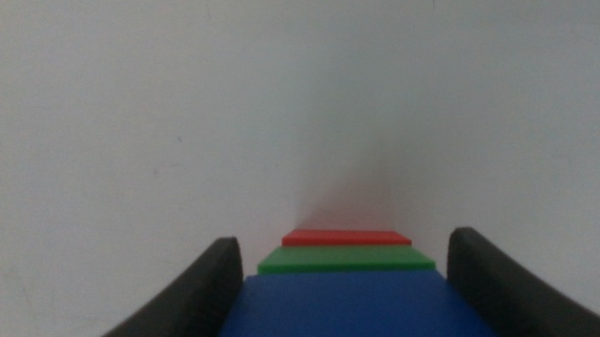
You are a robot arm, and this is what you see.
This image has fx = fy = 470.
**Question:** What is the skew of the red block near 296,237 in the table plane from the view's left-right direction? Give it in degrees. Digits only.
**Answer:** 0

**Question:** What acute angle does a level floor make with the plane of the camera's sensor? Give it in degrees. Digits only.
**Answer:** 8

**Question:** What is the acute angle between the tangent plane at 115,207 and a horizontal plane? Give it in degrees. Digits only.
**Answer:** 0

